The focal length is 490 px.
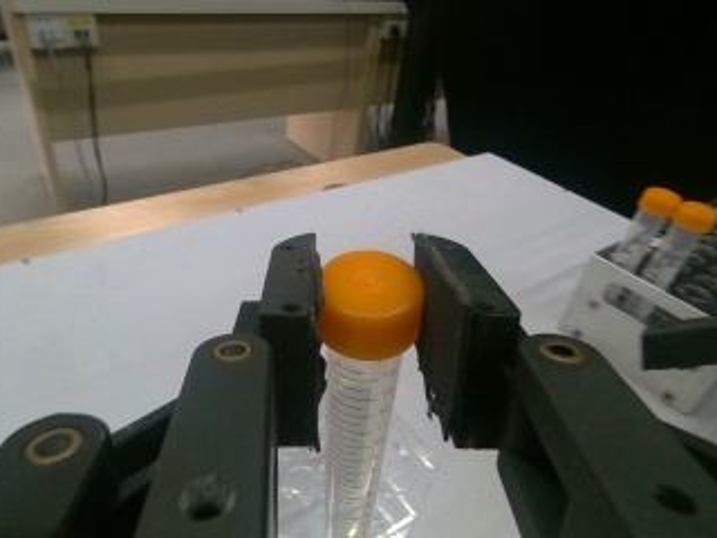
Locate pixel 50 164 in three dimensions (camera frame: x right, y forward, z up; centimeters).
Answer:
(-97.2, 145.0, 32.9)

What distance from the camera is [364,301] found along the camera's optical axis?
0.320 ft

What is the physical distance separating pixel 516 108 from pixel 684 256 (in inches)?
45.76

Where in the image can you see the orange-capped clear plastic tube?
(364,370)

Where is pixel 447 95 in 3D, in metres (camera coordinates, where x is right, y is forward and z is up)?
(0.286, 1.623, 0.569)

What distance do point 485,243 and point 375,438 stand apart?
16.05 inches

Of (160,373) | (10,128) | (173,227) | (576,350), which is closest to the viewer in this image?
(576,350)

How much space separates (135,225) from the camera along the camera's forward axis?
1.571 ft

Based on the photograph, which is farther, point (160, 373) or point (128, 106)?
point (128, 106)

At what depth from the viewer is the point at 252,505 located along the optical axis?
0.150ft

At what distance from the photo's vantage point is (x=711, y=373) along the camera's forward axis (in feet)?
1.08

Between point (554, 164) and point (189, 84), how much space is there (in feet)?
3.65

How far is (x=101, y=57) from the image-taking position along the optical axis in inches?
52.28

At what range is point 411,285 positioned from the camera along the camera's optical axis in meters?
0.10

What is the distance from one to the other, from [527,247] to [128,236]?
15.41 inches

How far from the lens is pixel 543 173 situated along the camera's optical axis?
1.36 meters

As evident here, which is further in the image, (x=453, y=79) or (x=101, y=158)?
(x=101, y=158)

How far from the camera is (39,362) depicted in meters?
0.30
